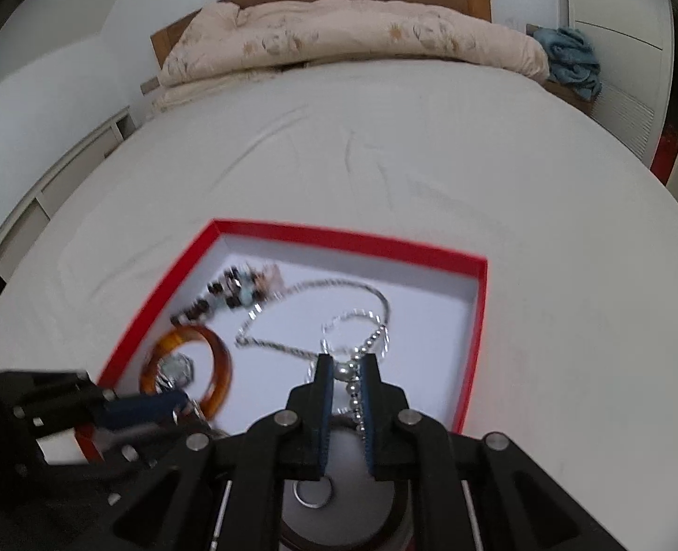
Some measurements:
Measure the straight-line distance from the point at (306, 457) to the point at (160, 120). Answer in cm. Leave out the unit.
134.9
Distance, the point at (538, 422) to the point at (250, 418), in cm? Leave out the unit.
15.8
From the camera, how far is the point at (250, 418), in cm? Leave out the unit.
13.8
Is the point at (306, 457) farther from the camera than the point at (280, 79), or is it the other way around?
point at (280, 79)
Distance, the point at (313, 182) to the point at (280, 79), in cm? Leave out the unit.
80.4
